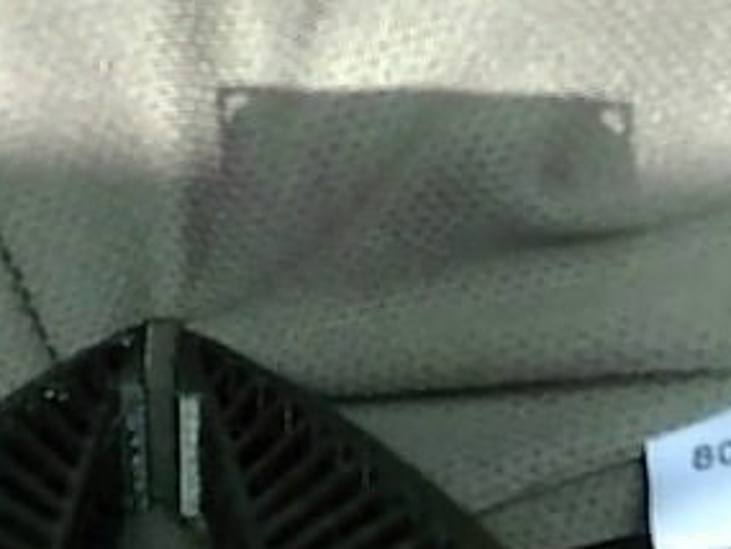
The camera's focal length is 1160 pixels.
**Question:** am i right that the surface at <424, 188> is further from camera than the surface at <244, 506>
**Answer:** yep

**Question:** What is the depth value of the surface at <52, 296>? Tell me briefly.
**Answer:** About 12.3 centimetres.

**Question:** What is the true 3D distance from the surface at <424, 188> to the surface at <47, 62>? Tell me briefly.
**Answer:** It comes to 4.2 centimetres.

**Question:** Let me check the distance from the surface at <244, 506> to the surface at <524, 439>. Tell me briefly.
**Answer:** Just about 4.4 centimetres.

